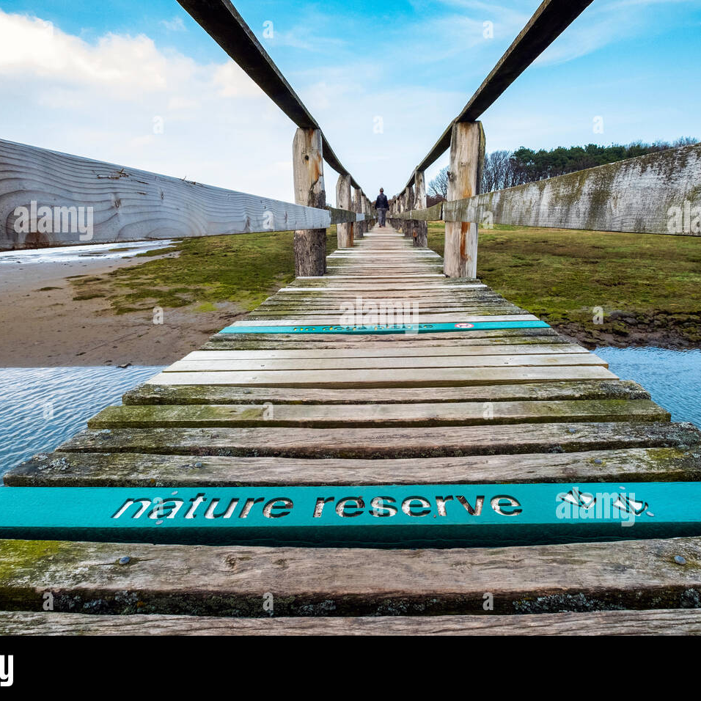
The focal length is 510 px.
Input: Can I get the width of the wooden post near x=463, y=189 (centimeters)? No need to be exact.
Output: 19 centimeters wide.
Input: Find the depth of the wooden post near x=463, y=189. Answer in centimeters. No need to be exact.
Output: Depth: 330 centimeters.
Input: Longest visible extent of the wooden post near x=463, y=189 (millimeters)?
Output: I'd say 1000 millimeters.
